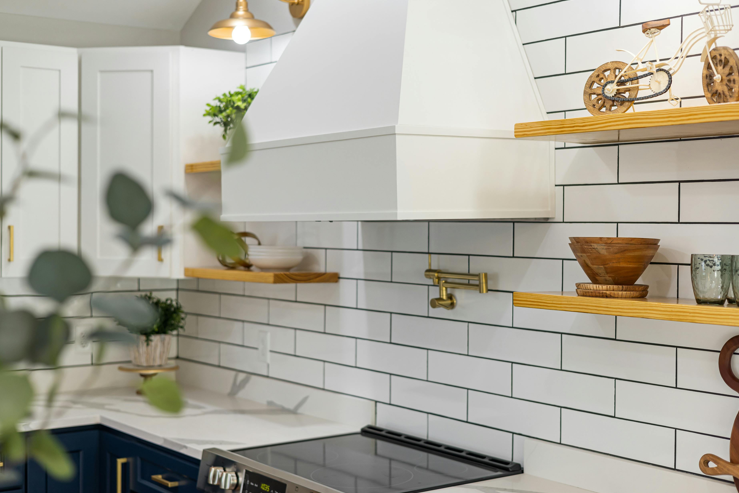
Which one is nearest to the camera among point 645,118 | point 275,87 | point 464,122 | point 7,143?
point 645,118

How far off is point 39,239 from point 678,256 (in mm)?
2412

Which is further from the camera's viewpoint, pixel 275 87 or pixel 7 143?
pixel 7 143

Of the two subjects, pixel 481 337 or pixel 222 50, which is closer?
pixel 481 337

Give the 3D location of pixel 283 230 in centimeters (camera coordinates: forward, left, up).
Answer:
(300, 34, 6)

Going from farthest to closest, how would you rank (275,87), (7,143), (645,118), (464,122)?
(7,143)
(275,87)
(464,122)
(645,118)

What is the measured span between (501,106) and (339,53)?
464mm

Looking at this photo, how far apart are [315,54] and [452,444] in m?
1.24

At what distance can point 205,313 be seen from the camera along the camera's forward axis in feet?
11.3

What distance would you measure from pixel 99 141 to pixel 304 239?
97 centimetres

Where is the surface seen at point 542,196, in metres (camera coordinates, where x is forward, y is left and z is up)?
(2.03, -0.47, 0.13)

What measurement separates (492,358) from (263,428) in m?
0.90

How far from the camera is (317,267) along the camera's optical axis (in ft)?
9.34

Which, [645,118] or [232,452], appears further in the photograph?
[232,452]

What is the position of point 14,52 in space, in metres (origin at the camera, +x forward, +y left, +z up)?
(2.97, 1.40, 0.76)

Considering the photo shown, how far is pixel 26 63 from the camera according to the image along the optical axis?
3.00m

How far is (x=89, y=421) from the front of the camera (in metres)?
2.81

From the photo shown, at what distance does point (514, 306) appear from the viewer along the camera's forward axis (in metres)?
2.11

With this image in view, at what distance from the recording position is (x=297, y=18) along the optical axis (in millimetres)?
2883

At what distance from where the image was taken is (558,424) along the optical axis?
6.68 feet

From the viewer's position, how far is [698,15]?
1.70 m

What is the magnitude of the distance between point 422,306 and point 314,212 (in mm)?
564

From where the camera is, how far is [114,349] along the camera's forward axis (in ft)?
11.5
